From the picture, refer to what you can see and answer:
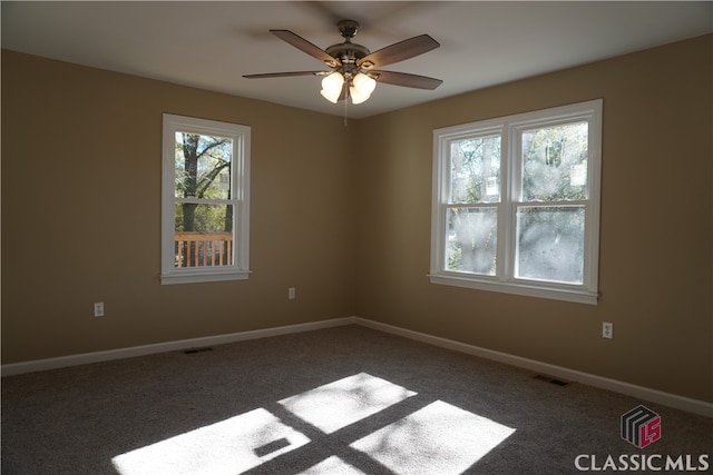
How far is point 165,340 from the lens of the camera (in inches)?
172

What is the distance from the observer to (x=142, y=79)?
4148 mm

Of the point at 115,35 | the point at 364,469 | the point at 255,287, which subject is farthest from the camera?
the point at 255,287

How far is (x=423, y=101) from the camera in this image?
4840mm

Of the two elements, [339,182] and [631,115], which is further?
[339,182]

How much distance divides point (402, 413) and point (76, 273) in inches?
113

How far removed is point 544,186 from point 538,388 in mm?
1629

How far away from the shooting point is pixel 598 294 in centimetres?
356

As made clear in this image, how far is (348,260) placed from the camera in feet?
18.7

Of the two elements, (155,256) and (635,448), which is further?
(155,256)

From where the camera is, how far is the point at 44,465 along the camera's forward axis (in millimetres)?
2318

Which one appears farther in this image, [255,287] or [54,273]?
[255,287]

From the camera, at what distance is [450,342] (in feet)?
15.2

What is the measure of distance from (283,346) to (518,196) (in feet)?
8.53

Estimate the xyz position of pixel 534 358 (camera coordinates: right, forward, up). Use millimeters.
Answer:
(1496, 3984, -1022)

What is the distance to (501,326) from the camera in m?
4.22

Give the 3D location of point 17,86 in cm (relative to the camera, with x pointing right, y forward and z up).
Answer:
(-257, 359, 115)

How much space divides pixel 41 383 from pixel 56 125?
199 centimetres

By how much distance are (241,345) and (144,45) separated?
2.76 meters

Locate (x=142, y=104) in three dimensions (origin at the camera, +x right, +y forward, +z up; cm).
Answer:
(-189, 416, 118)

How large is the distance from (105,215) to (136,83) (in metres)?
1.18

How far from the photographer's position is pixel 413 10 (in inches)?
110

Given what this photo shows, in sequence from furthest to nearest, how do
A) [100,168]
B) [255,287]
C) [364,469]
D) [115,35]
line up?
1. [255,287]
2. [100,168]
3. [115,35]
4. [364,469]
